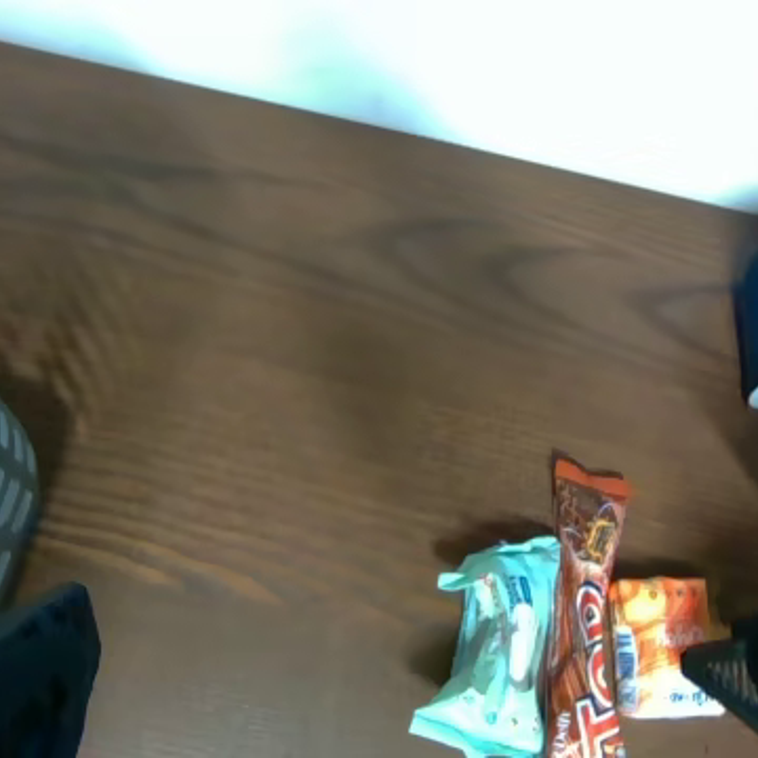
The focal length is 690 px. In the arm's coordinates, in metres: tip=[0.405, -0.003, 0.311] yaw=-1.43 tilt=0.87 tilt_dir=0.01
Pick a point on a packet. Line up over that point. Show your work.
Packet: at (481, 716)
Going straight down, the gripper lands at: (331, 657)
Offset right in the image ≈ 0.076 m
Offset up in the image ≈ -0.028 m
Image right, in the arm's axes = (cos(yaw), sin(yaw)) = (cos(-1.43), sin(-1.43)) = (0.140, -0.990)
Image up, in the arm's axes = (-sin(yaw), cos(yaw)) = (0.990, 0.140)
Move = offset right × image right + offset up × image up = 0.076 × (0.140, -0.990) + (-0.028) × (0.990, 0.140) = (-0.017, -0.079) m
Goal = tip + move = (0.405, -0.003) + (-0.017, -0.079) = (0.388, -0.082) m
Length of the move = √((-0.017)² + (-0.079)²) = 0.081 m
Already lined up (within 0.02 m)? 0.081 ≥ 0.02, so no
